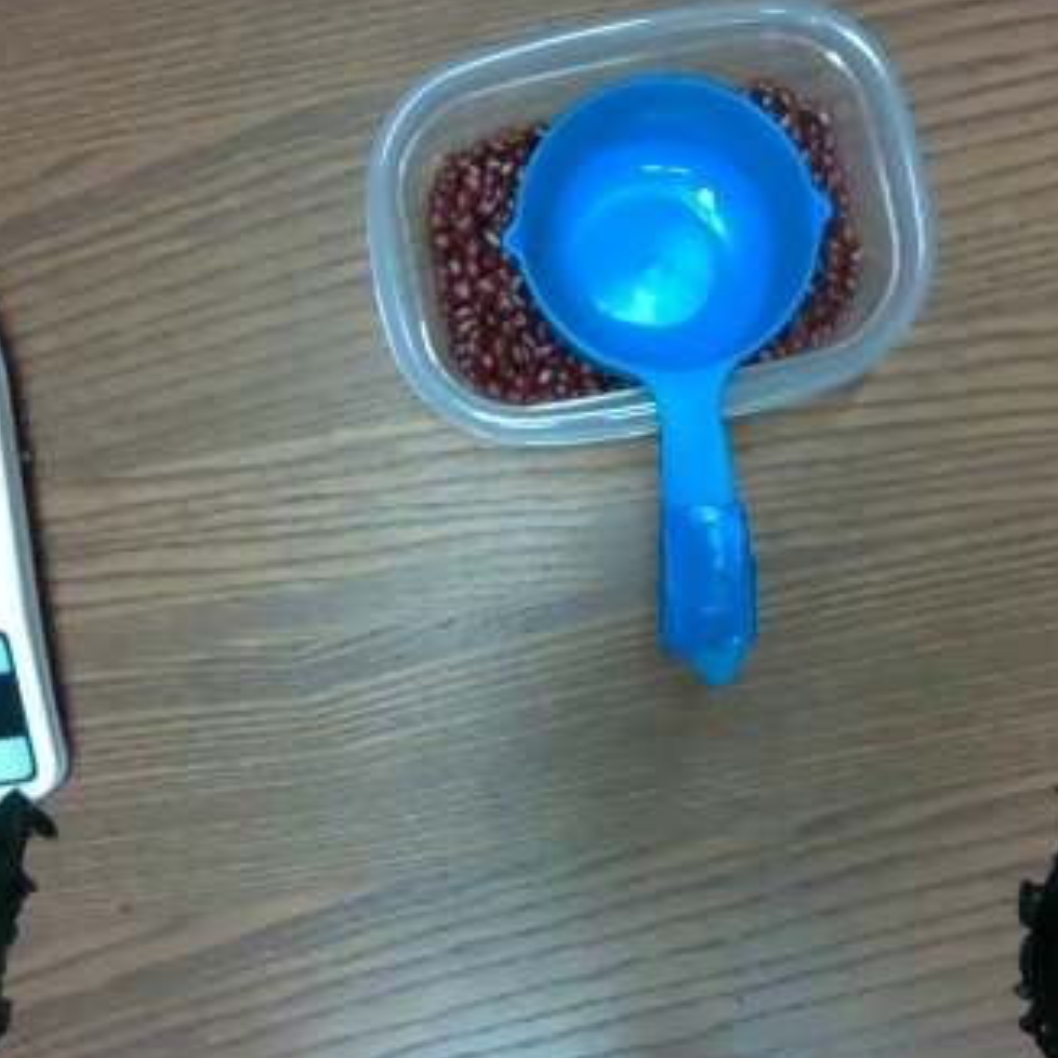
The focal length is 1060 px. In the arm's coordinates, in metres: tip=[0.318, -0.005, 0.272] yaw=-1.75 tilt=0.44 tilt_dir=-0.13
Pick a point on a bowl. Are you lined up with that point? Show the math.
Bowl: at (780, 37)
Going straight down, the gripper lands at: (564, 595)
Error right in the image ≈ 0.062 m
Error up in the image ≈ 0.170 m
Image right, in the arm's axes = (cos(yaw), sin(yaw)) = (cos(-1.75), sin(-1.75)) = (-0.178, -0.984)
Image up, in the arm's axes = (-sin(yaw), cos(yaw)) = (0.984, -0.178)
Move = error right × image right + error up × image up = 0.062 × (-0.178, -0.984) + 0.170 × (0.984, -0.178) = (0.156, -0.091) m
Goal = tip + move = (0.318, -0.005) + (0.156, -0.091) = (0.474, -0.096) m
Distance to move = √(0.156² + (-0.091)²) = 0.181 m
Lined up (within 0.02 m)? 0.181 ≥ 0.02, so no
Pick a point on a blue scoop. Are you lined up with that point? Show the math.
Blue scoop: at (670, 209)
Going straight down, the gripper lands at: (564, 595)
Error right in the image ≈ 0.033 m
Error up in the image ≈ 0.128 m
Image right, in the arm's axes = (cos(yaw), sin(yaw)) = (cos(-1.75), sin(-1.75)) = (-0.178, -0.984)
Image up, in the arm's axes = (-sin(yaw), cos(yaw)) = (0.984, -0.178)
Move = error right × image right + error up × image up = 0.033 × (-0.178, -0.984) + 0.128 × (0.984, -0.178) = (0.120, -0.055) m
Goal = tip + move = (0.318, -0.005) + (0.120, -0.055) = (0.438, -0.060) m
Distance to move = √(0.120² + (-0.055)²) = 0.132 m
Lined up (within 0.02 m)? 0.132 ≥ 0.02, so no
